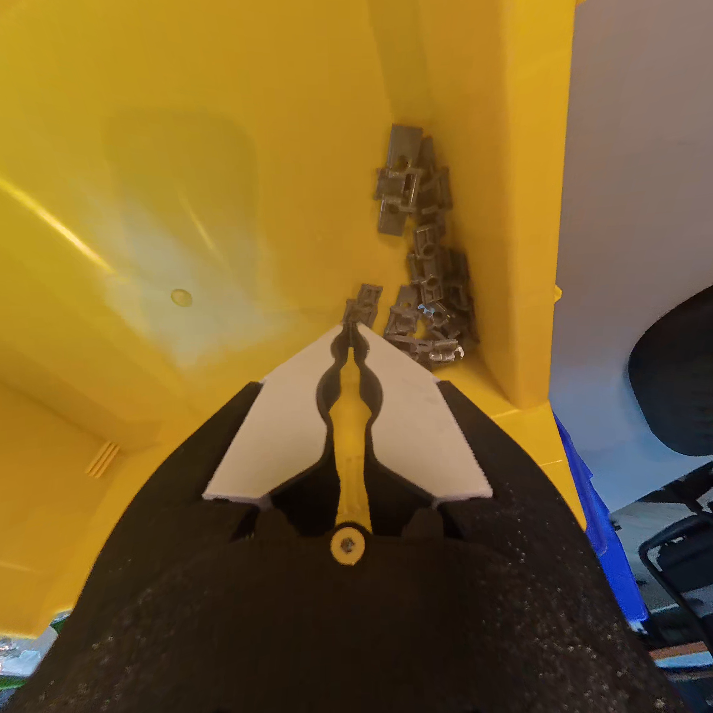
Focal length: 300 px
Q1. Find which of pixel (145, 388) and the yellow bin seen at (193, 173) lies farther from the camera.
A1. Pixel (145, 388) is further away.

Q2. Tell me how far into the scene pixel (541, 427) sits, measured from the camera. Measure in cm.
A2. About 13.8 centimetres from the camera.

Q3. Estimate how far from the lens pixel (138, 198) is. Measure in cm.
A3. 12.0 centimetres from the camera.

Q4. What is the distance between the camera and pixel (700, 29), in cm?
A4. Maybe 10.0 centimetres.

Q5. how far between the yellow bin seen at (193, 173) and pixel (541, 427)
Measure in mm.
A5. Roughly 182 millimetres.

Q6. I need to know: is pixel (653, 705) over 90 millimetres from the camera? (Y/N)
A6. N

